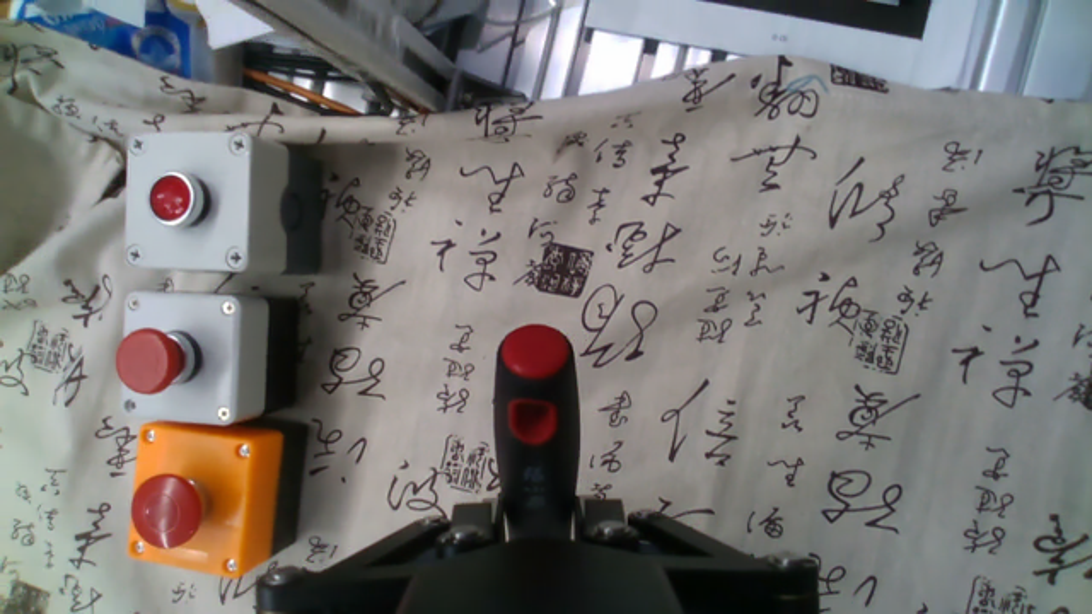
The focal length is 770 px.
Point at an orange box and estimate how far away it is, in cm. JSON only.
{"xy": [217, 503], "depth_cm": 43.8}
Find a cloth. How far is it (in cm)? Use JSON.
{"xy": [787, 229], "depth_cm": 43.8}
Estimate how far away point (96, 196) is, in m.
0.501
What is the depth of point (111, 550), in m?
0.518
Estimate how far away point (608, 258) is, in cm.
45.6
